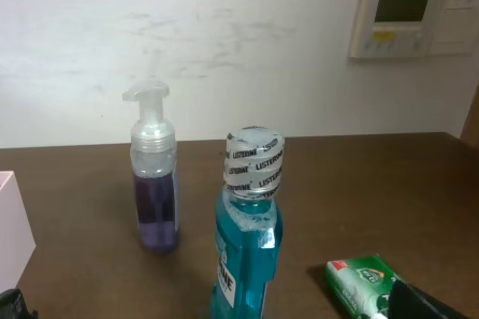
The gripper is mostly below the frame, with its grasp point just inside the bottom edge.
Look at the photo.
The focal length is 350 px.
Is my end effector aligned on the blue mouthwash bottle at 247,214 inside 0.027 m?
Nope.
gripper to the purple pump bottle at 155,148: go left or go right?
Left.
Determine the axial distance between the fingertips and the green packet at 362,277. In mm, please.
162 mm.
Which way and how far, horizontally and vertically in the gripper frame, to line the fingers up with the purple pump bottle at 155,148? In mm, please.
36 mm to the left and 34 mm down.
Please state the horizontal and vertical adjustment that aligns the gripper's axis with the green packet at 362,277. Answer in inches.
5.6 in to the right and 4.9 in down.
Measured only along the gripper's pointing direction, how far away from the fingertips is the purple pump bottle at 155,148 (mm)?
228 mm.
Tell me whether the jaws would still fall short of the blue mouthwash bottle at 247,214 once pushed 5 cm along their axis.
Yep.
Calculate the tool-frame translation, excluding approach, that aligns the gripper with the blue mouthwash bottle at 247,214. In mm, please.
29 mm to the right and 24 mm down.
